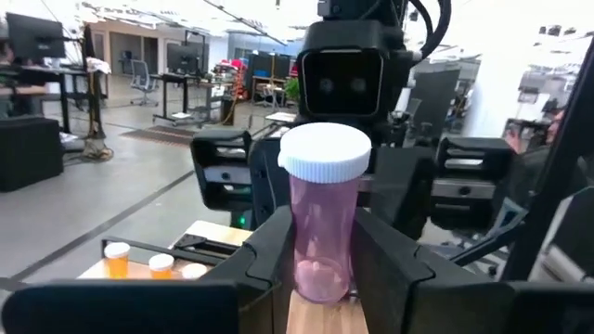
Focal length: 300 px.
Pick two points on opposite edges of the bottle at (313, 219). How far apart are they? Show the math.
Real size ~ 6.0 cm
Edges: (302, 296), (329, 122)
Size in pixels = sqrt((329 - 302)**2 + (296 - 122)**2) = 176 px
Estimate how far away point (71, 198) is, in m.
2.62
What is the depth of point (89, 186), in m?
2.88
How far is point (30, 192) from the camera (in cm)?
261.1
